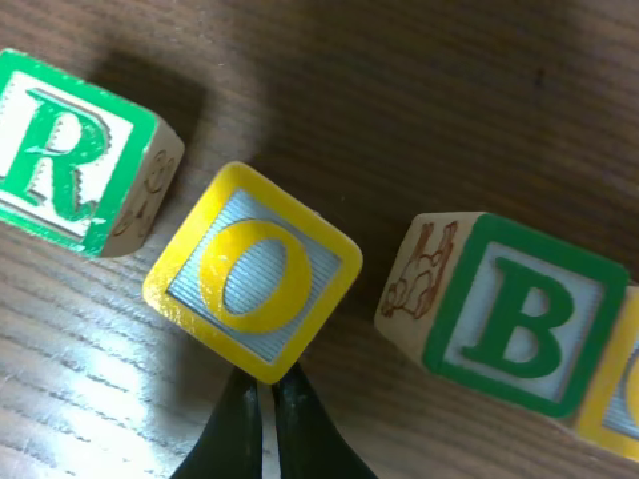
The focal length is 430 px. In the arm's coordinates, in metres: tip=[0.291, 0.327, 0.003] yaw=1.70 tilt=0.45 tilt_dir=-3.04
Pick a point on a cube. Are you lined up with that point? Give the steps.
Cube: pixel (498, 308)
Spot straight below the gripper: (255, 379)
Gap right in the picture ≈ 0.043 m
Gap up in the picture ≈ 0.023 m
Picture right, in the arm's axes = (cos(yaw), sin(yaw)) = (cos(1.70), sin(1.70)) = (-0.129, 0.992)
Picture up, in the arm's axes = (-sin(yaw), cos(yaw)) = (-0.992, -0.129)
Move = gap right × picture right + gap up × picture up = 0.043 × (-0.129, 0.992) + 0.023 × (-0.992, -0.129) = (-0.028, 0.040) m
Goal = tip + move = (0.291, 0.327) + (-0.028, 0.040) = (0.263, 0.367) m
Length of the move = √((-0.028)² + 0.040²) = 0.049 m
Lined up (within 0.02 m)? 0.049 ≥ 0.02, so no
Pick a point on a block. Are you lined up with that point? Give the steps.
Block: pixel (64, 161)
Spot straight below the gripper: (255, 379)
Gap right in the picture ≈ -0.033 m
Gap up in the picture ≈ 0.047 m
Picture right, in the arm's axes = (cos(yaw), sin(yaw)) = (cos(1.70), sin(1.70)) = (-0.129, 0.992)
Picture up, in the arm's axes = (-sin(yaw), cos(yaw)) = (-0.992, -0.129)
Move = gap right × picture right + gap up × picture up = -0.033 × (-0.129, 0.992) + 0.047 × (-0.992, -0.129) = (-0.042, -0.039) m
Goal = tip + move = (0.291, 0.327) + (-0.042, -0.039) = (0.249, 0.288) m
Length of the move = √((-0.042)² + (-0.039)²) = 0.057 m
Lined up (within 0.02 m)? 0.057 ≥ 0.02, so no
